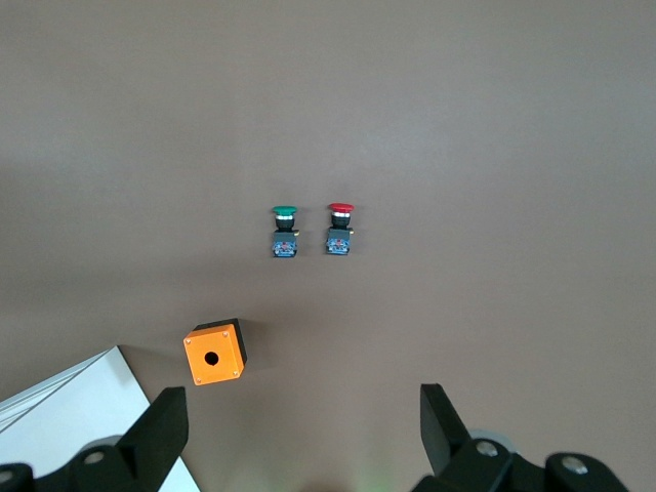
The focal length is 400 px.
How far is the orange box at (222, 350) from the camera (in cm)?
59.3
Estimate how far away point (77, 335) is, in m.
0.67
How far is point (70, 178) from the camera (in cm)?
63.0
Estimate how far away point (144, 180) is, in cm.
63.1
